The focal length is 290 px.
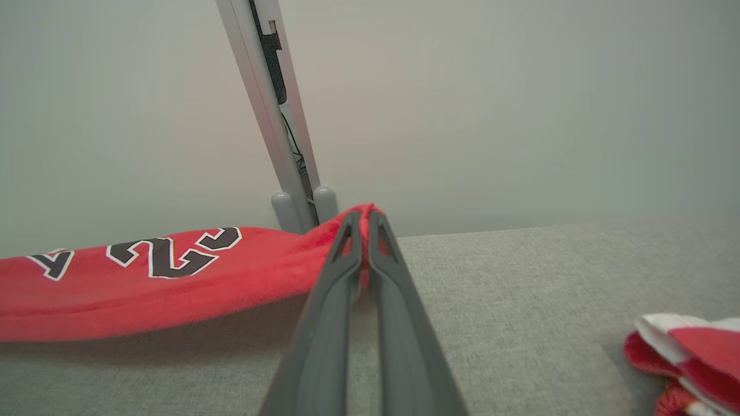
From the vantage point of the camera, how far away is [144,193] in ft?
1.660

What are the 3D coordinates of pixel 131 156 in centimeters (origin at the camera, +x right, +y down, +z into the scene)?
(-39.8, -7.9, 46.3)

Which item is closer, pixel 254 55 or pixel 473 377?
pixel 473 377

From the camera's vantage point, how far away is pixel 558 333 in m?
0.170

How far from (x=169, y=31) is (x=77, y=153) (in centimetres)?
28.9

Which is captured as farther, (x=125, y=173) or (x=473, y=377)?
(x=125, y=173)

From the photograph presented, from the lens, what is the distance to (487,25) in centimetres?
36.2

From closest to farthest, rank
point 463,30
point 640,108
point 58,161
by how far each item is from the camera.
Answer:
point 463,30, point 640,108, point 58,161

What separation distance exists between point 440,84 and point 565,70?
0.572 ft

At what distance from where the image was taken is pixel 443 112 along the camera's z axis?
1.407ft

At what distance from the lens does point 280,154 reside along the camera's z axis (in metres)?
0.471

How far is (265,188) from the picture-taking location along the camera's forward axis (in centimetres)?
50.3

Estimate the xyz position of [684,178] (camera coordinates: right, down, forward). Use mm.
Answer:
(557, -44, 475)

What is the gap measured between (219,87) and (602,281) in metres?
0.490

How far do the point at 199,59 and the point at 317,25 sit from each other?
16.8 cm

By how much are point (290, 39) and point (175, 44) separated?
15.5 cm

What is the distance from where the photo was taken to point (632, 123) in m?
0.427

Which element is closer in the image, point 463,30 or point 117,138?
point 463,30

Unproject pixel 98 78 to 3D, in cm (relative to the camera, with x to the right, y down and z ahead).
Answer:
(-39.1, -18.1, 39.1)

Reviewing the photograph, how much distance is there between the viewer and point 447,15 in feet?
1.171

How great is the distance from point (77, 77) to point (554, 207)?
80.1 centimetres

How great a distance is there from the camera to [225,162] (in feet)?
1.550

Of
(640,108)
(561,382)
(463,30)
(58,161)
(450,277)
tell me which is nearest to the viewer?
(561,382)
